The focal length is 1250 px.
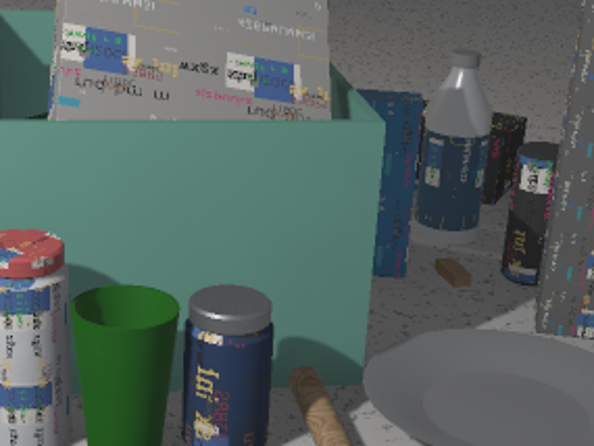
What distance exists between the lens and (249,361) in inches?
33.84

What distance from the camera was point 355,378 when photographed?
1.011 m

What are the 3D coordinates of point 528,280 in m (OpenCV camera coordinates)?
(0.226, 0.057, 1.227)

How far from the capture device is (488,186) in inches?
57.02

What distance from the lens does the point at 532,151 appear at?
1.196m

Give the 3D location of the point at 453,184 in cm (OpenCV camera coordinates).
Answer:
(16.2, -3.9, 130.5)

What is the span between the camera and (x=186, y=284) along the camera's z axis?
953mm

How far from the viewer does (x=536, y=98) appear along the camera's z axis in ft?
6.342

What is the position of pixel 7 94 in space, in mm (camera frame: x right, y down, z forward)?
(-294, -129, 1268)

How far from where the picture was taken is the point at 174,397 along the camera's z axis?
0.974 m

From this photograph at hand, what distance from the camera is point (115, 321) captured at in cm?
89.4

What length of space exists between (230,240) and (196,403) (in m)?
0.137

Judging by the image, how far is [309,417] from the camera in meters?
0.920
